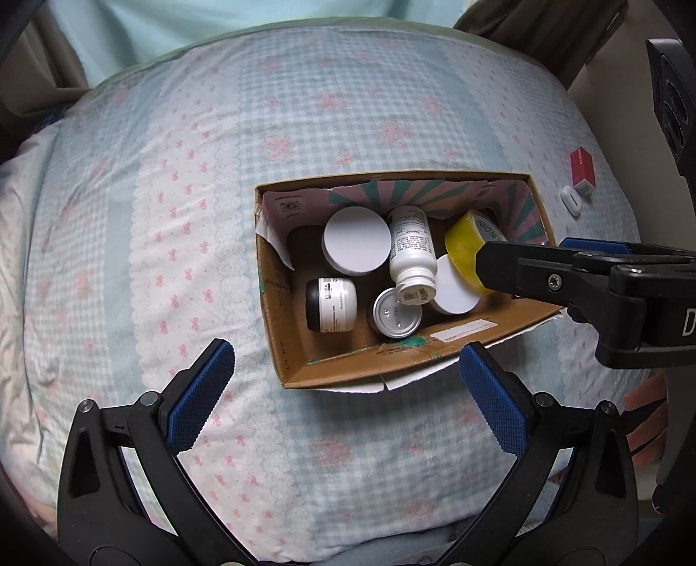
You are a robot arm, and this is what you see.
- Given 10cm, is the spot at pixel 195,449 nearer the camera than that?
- No
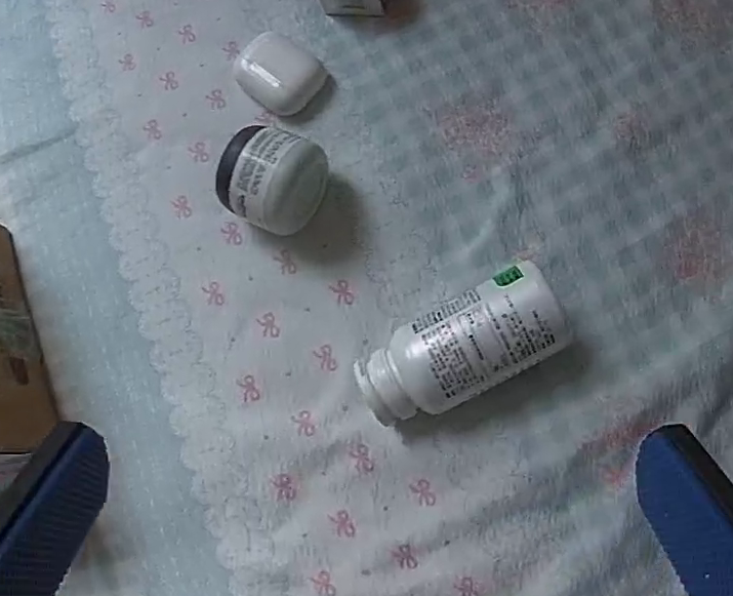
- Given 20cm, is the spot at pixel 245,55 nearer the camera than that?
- No
